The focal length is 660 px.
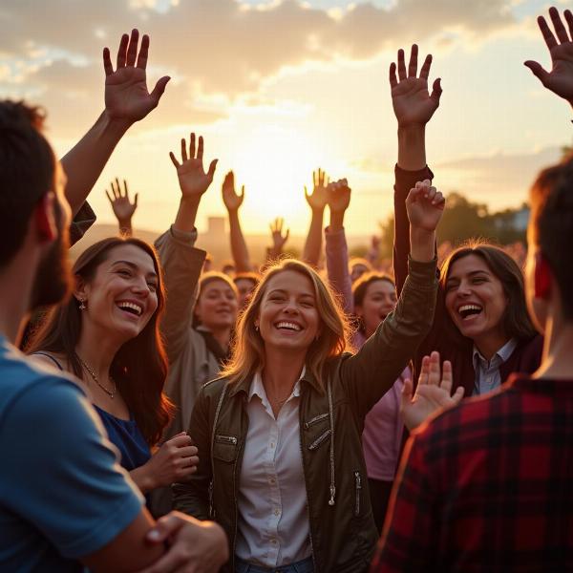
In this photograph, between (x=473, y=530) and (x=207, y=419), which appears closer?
(x=473, y=530)

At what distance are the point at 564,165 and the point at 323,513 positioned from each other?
2121 millimetres

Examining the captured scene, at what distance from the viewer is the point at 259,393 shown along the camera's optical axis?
3531 millimetres

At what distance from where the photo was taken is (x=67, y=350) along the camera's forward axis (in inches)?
132

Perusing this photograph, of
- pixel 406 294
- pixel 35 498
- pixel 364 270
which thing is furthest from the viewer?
pixel 364 270

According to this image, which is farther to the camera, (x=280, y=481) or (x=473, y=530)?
(x=280, y=481)

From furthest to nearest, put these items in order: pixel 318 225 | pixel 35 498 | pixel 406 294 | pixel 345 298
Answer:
pixel 318 225 > pixel 345 298 > pixel 406 294 > pixel 35 498

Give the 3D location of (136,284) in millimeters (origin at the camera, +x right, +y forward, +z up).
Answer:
(-816, 3596, 13)

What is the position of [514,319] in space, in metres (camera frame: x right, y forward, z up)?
(1.29, 3.74, -0.19)

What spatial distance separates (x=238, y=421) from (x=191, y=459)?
0.39 m

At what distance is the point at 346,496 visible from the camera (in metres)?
3.22

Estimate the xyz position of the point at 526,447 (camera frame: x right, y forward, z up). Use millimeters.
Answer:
(559, 1542, -375)

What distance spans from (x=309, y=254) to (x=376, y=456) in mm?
2610

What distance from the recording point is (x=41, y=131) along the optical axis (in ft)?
5.60

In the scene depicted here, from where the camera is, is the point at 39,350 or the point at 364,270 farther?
the point at 364,270

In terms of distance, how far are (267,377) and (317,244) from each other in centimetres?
342

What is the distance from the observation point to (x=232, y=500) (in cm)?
328

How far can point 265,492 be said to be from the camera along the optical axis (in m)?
3.28

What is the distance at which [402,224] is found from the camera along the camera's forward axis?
12.3ft

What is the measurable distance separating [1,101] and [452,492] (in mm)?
1480

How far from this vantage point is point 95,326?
137 inches

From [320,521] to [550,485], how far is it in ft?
5.93

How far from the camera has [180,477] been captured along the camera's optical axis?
3086mm
